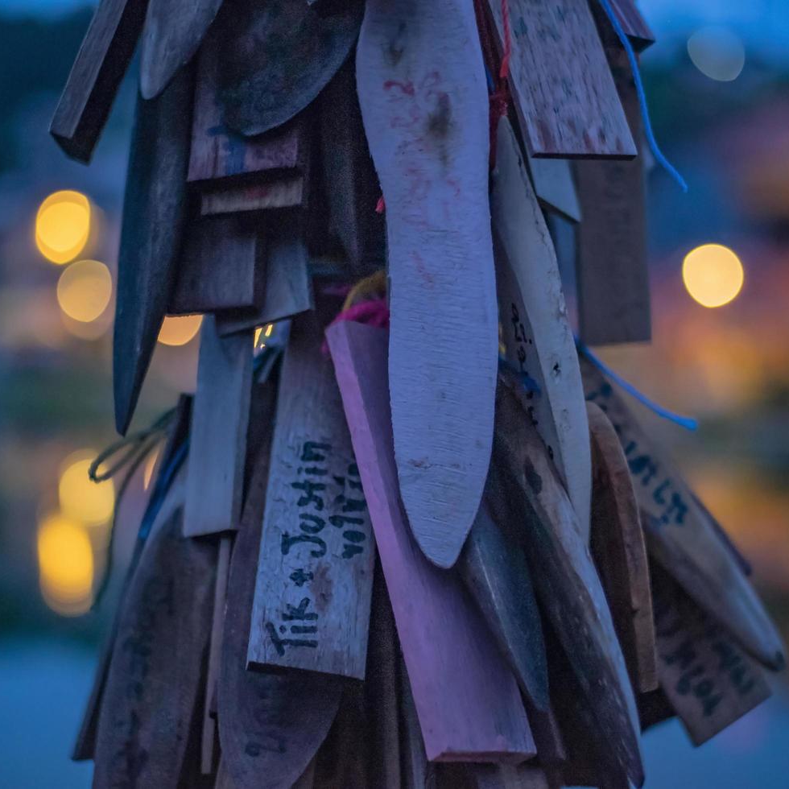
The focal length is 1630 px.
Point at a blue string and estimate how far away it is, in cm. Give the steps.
Location: (633, 390)
Endpoints: (574, 340), (693, 430)
Size in pixels = sqrt((693 - 574)**2 + (430 - 340)**2) = 149 px
Real size ~ 5.6 cm
Distance = focal length * real size / size in pixels = 1630 * 5.6 / 149 = 61.3 cm
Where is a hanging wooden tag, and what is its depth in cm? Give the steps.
Location: (426, 590)
Endpoints: (334, 324), (486, 761)
Size in pixels = sqrt((486 - 334)**2 + (761 - 324)**2) = 463 px
Real size ~ 14.8 cm
Distance = focal length * real size / size in pixels = 1630 * 14.8 / 463 = 52.1 cm
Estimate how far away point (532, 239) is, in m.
0.540
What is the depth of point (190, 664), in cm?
55.6
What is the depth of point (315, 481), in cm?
53.9
